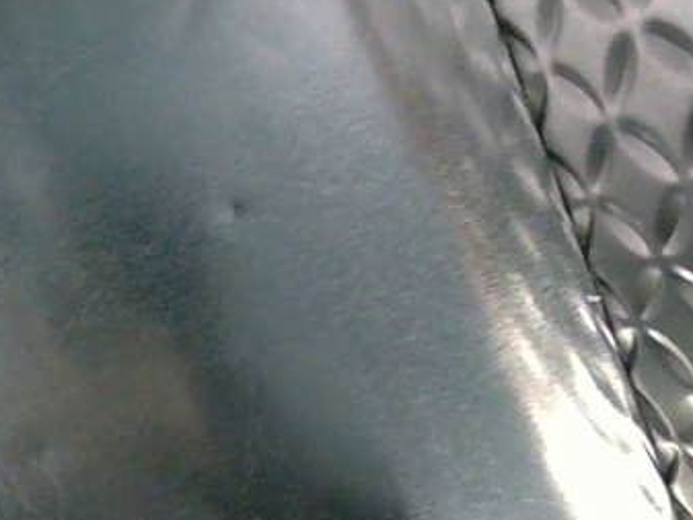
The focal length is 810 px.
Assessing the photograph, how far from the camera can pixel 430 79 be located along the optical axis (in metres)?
0.104

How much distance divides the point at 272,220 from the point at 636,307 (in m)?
0.048

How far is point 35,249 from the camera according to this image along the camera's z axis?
3.54 inches

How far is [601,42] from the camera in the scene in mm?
90

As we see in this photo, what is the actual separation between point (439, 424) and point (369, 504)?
0.014m

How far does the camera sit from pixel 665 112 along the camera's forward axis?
0.085 meters

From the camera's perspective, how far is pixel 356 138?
0.101 metres

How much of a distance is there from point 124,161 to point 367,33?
0.110 feet

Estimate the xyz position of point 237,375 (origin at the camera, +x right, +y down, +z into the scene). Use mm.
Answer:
(-13, 14, 96)

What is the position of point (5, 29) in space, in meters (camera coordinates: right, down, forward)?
(-0.037, -0.025, 0.089)

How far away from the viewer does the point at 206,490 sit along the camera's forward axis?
95mm

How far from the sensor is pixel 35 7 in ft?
0.296

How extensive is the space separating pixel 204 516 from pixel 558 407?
0.161ft

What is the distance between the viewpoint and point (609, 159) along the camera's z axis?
0.318ft

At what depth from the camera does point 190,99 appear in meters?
0.095

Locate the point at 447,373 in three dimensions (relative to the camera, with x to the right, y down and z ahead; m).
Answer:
(0.013, 0.015, 0.104)

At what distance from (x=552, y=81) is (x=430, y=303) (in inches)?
1.24

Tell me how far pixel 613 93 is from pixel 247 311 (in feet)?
0.160
